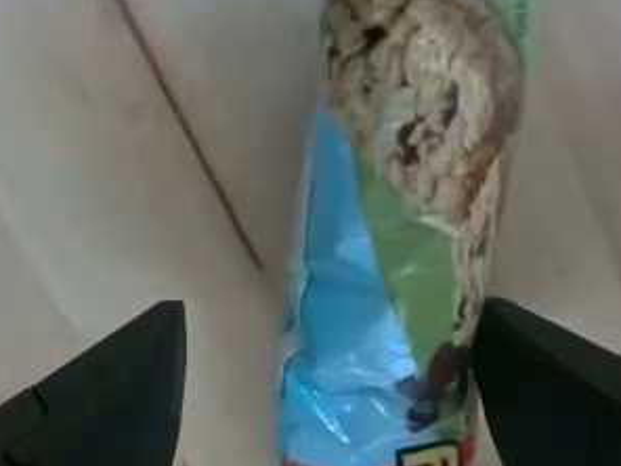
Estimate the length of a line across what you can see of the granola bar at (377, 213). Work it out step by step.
Actual span ≈ 2.3 cm
Edges: (305, 201), (493, 233)
Span in the image = √((493 - 305)² + (233 - 201)²) = 191 px
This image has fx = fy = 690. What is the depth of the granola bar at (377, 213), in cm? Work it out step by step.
Depth = focal length × actual span / span in the image = 690 × 2.3 / 191 = 8.3 cm
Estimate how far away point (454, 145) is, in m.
0.078
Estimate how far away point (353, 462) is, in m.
0.090
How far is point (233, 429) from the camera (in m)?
0.125
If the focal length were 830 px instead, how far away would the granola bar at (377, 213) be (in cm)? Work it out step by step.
Depth = focal length × actual span / span in the image = 830 × 2.3 / 191 = 10.0 cm
